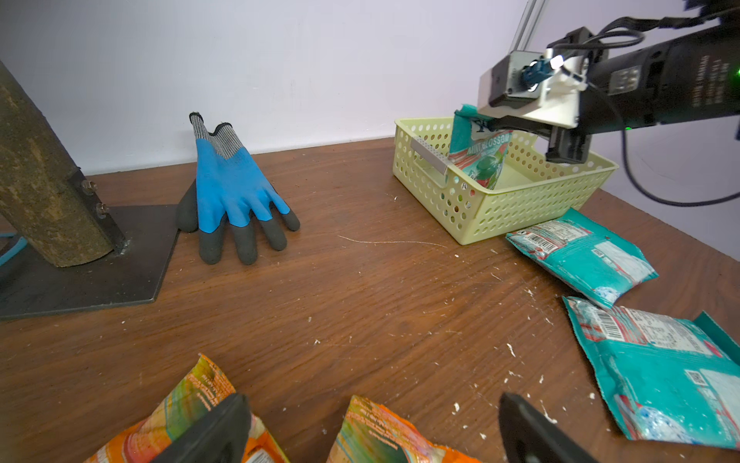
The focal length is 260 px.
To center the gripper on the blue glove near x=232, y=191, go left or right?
left
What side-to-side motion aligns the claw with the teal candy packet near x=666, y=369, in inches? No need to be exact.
11 in to the right
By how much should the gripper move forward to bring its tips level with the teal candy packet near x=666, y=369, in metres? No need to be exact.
about 0.10 m
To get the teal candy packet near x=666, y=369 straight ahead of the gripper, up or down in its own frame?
down
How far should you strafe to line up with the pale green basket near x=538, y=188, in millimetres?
212 mm to the right
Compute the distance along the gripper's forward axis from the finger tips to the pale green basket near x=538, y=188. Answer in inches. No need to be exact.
about 10 in
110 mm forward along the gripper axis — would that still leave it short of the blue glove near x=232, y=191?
yes
